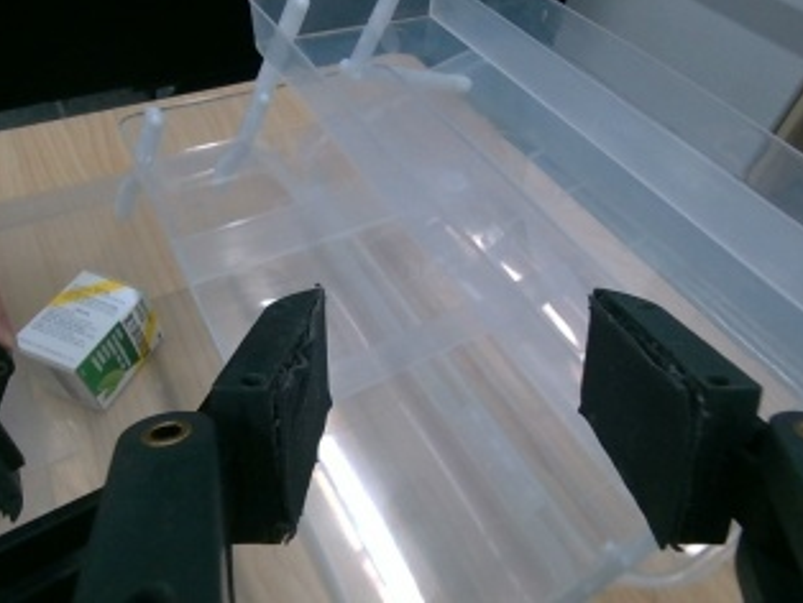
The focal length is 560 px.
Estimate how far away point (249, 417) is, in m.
0.069
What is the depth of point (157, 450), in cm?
6.1
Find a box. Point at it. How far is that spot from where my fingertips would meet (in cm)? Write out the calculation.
Where the fingertips would meet: at (454, 328), depth ~ 11.2 cm
Box: at (93, 335), depth ~ 31.1 cm
Ahead = object depth - fingertip depth = 31.1 - 11.2 = 19.9 cm
Right of the fingertips ~ -18.7 cm
Down from the fingertips ~ 1.6 cm
Straight-line distance = sqrt(ahead**2 + right**2 + down**2) = sqrt(19.9**2 + (-18.7)**2 + 1.6**2) = 27.4 cm
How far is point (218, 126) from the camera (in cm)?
52.7
